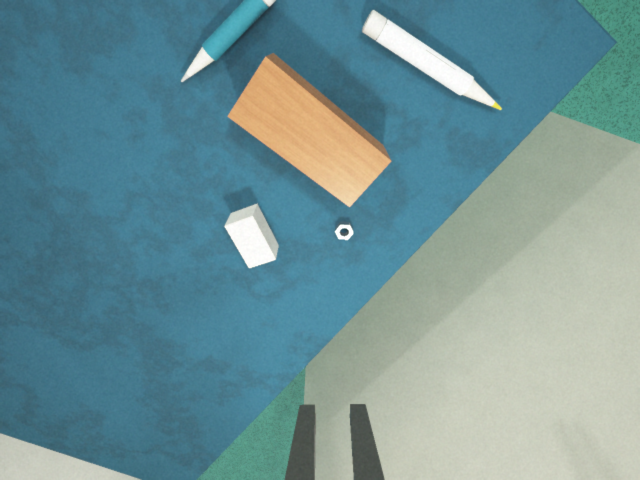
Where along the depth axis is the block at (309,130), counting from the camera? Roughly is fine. 11 in
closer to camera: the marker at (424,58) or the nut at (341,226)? the marker
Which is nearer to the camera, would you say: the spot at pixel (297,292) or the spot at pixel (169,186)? the spot at pixel (169,186)
